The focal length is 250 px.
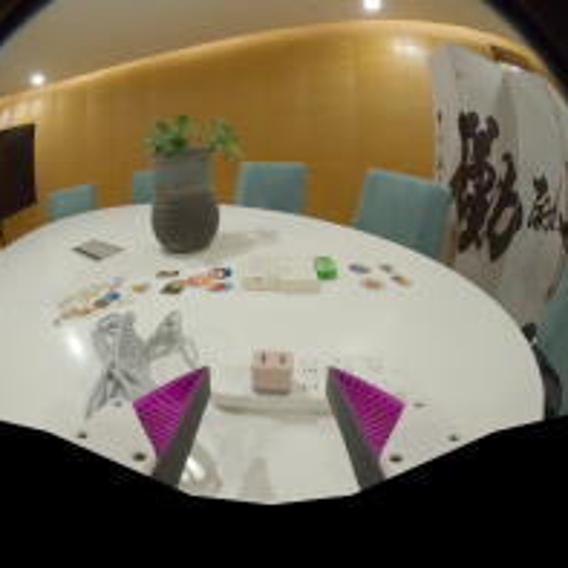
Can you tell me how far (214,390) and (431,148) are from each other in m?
2.448

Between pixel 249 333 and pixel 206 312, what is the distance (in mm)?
96

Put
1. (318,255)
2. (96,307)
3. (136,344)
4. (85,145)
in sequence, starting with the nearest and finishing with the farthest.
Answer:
1. (136,344)
2. (96,307)
3. (318,255)
4. (85,145)

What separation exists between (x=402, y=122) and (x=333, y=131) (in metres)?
0.714

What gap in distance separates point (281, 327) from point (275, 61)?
2913 millimetres

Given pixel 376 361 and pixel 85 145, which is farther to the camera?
pixel 85 145

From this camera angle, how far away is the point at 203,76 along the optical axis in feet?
6.888

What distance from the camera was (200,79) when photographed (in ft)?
6.939

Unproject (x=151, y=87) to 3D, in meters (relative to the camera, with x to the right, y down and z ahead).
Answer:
(-1.594, -2.401, 2.021)

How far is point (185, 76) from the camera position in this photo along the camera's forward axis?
206.5cm

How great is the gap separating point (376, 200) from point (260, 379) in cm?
115.7

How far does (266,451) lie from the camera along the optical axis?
0.216m

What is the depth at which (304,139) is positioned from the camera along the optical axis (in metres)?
2.303

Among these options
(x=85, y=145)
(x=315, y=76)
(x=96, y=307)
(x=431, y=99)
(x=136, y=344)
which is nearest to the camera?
(x=136, y=344)

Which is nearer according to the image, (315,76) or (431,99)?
(431,99)

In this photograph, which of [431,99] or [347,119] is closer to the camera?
[431,99]

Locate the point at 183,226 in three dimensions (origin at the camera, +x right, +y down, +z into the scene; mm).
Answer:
(-258, -147, 600)

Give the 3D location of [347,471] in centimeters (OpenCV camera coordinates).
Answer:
(6.6, 18.7, 19.2)

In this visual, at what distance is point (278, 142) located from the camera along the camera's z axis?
2.413 m

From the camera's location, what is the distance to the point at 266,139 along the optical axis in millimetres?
2442

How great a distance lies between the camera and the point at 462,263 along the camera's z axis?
3.574 feet

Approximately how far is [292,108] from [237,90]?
0.709 metres

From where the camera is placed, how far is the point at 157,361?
0.313 m
